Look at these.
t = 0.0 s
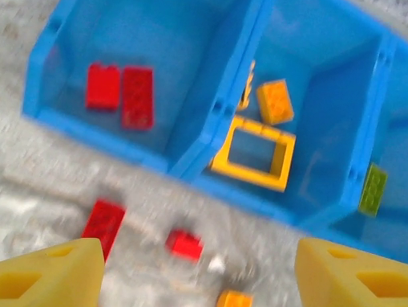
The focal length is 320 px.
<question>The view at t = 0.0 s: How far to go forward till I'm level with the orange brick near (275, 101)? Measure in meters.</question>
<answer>0.305m</answer>
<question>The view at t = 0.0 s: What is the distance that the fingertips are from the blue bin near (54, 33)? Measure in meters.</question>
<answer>0.205m</answer>
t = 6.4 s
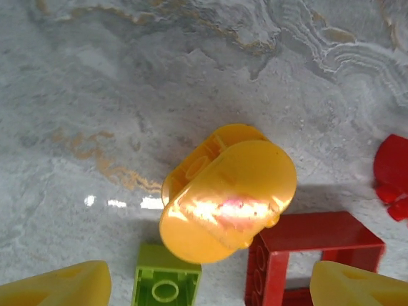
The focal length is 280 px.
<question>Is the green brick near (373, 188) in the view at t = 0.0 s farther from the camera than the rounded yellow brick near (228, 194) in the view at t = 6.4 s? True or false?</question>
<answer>true</answer>
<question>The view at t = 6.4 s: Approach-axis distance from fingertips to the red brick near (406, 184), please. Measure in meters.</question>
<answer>0.048m</answer>
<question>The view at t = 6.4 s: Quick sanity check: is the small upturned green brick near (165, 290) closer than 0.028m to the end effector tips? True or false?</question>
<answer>false</answer>
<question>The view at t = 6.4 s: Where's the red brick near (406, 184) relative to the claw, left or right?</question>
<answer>right</answer>
